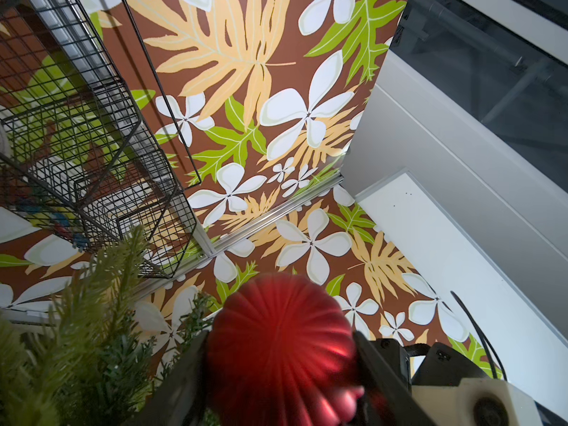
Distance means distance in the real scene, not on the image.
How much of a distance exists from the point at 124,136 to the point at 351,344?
37.4 cm

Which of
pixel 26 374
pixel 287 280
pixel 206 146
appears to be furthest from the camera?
pixel 206 146

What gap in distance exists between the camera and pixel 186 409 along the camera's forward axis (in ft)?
0.212

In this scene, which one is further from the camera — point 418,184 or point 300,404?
point 418,184

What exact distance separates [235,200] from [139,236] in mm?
505

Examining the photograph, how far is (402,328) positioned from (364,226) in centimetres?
32.2

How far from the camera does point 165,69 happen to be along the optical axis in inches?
12.57

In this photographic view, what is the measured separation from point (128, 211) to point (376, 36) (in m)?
0.596

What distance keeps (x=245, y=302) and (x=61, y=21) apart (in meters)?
0.304

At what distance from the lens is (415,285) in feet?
2.530

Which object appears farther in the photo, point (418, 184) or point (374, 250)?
point (418, 184)

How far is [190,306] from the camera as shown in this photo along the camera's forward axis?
0.734m

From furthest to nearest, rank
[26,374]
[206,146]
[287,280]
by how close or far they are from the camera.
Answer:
[206,146] → [26,374] → [287,280]

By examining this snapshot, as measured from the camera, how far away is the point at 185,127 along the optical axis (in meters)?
0.404

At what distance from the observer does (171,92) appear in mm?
348

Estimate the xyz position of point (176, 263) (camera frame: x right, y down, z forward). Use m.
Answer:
(-0.341, 0.151, 0.750)

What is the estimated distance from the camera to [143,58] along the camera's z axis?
11.64 inches

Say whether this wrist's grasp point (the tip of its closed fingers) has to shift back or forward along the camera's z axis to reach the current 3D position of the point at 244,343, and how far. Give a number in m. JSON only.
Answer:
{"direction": "back", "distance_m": 0.025}

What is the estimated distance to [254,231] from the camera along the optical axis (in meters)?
0.841

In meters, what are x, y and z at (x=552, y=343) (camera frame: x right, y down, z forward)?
(0.841, 0.382, 0.765)

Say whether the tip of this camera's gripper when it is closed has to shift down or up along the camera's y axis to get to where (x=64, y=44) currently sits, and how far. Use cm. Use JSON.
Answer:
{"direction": "up", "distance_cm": 20.2}

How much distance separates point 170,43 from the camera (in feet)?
0.984

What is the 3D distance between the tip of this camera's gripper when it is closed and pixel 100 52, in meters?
0.319

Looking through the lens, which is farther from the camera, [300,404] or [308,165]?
[308,165]

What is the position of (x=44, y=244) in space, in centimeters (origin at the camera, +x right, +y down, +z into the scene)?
(-43.4, 5.4, 42.6)

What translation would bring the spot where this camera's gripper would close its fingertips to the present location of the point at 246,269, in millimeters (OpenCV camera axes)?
(-121, 126, 693)

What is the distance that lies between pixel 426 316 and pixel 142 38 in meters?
0.893
